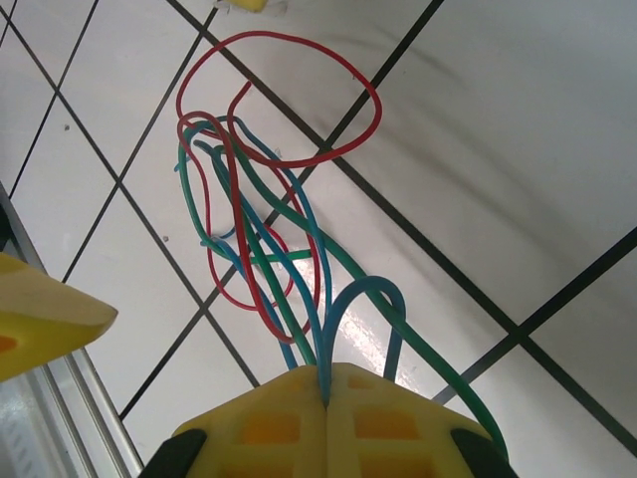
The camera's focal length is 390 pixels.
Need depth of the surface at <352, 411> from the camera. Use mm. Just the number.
69
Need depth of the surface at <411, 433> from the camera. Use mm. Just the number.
71
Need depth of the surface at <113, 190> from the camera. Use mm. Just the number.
235
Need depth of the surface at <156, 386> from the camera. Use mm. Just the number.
213
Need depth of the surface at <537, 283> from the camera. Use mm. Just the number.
124
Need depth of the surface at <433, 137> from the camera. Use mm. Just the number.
141
